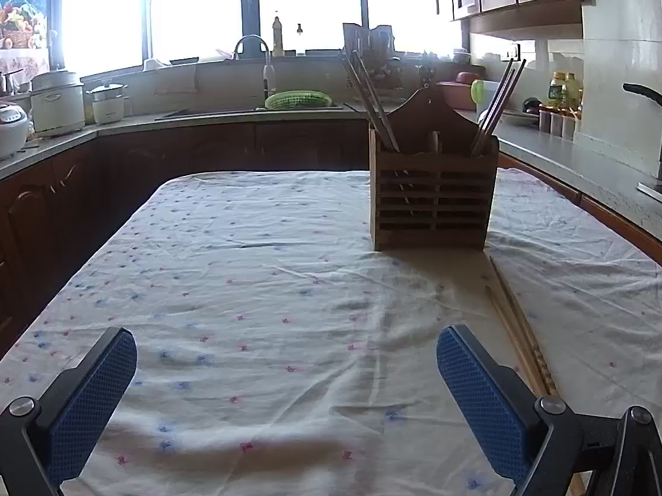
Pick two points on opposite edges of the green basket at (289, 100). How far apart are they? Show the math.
Real size ≈ 29.5 cm
Edges: (265, 101), (331, 98)
Size in pixels = √((331 − 265)² + (101 − 98)²) = 66 px
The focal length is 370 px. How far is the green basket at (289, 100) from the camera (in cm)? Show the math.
Depth = focal length × real size / size in pixels = 370 × 29.5 / 66 = 165.4 cm
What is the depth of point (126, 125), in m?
1.452
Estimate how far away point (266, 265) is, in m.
0.412
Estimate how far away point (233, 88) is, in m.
1.907
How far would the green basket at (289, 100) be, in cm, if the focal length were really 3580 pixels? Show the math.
Depth = focal length × real size / size in pixels = 3580 × 29.5 / 66 = 1600.2 cm
